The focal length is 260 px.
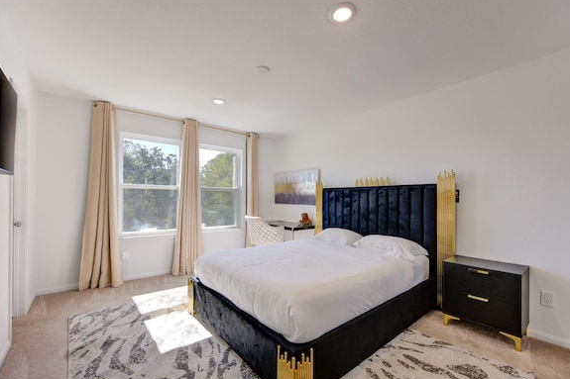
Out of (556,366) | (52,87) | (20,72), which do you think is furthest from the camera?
(52,87)

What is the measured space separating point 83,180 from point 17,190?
858 millimetres

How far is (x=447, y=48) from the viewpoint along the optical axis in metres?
2.15

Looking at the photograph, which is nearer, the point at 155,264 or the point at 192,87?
the point at 192,87

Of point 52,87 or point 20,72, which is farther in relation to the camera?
point 52,87

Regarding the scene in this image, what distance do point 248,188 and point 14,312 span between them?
11.0ft

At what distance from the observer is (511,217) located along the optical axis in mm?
2403

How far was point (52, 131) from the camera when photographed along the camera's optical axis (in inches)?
127

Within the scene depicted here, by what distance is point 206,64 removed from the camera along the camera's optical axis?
95.9 inches

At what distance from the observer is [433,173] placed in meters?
2.95

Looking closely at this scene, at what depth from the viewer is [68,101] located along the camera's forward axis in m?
3.32

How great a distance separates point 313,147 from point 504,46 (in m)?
2.70

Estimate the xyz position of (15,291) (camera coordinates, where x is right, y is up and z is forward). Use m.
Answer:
(-2.67, -1.02, 2.50)

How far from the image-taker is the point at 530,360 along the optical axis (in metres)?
1.89

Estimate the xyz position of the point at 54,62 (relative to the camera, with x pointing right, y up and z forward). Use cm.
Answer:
(-218, 119, 246)

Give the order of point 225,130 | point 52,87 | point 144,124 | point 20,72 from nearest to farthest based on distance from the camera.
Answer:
point 20,72, point 52,87, point 144,124, point 225,130

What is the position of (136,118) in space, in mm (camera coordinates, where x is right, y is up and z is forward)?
(-2190, 1043, 3814)

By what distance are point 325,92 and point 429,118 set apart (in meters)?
1.24

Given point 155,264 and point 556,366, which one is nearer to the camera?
point 556,366

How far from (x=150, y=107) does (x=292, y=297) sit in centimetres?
336

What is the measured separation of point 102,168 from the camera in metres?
3.43

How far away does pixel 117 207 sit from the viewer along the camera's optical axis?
362 cm

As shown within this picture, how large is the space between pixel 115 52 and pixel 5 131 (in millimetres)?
1119
